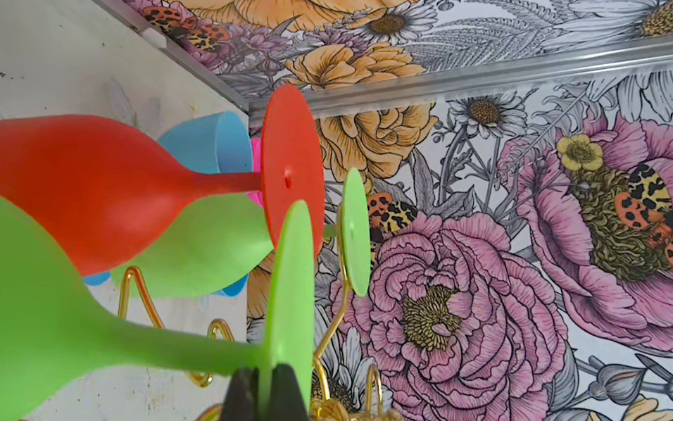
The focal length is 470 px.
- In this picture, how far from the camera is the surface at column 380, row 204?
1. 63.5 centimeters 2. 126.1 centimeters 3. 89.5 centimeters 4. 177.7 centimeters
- 3. 89.5 centimeters
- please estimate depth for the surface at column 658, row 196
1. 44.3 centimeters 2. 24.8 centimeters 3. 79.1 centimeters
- 3. 79.1 centimeters
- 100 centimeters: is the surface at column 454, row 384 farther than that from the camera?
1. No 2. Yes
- 1. No
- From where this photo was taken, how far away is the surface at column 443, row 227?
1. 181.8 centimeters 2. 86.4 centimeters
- 2. 86.4 centimeters
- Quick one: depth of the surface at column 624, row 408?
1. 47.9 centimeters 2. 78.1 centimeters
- 2. 78.1 centimeters
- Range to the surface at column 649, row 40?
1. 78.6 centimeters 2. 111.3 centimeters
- 1. 78.6 centimeters
